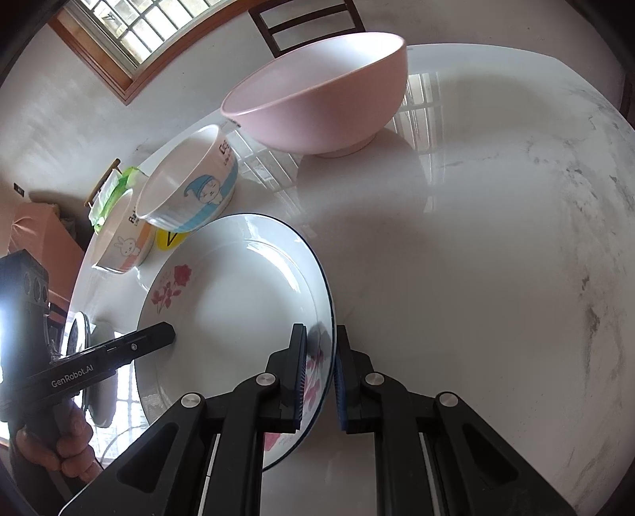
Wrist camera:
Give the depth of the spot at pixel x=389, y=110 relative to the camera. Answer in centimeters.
around 13.0 centimeters
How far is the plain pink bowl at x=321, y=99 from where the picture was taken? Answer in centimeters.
around 10.6 centimeters
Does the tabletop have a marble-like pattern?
Yes, it does.
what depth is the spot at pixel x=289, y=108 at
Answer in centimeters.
around 11.1 centimeters
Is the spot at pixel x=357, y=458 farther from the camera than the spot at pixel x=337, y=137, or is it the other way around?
the spot at pixel x=337, y=137
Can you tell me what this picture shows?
A black gripper is at the edge of a floral plate on a pale table, with several bowls nearby.
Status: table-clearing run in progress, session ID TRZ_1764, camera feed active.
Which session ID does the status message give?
The session ID is TRZ_1764.
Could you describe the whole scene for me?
A glossy white table with grey veining holds a pink bowl, two smaller bowls with cartoon designs and a white plate with pink flowers and a dark rim. A black two-jawed gripper reaches in from the bottom, and a hand is visible at the lower left beside another black device. Behind the table are a dark chair, a pale wall and a wood-framed window with a grid of bars.
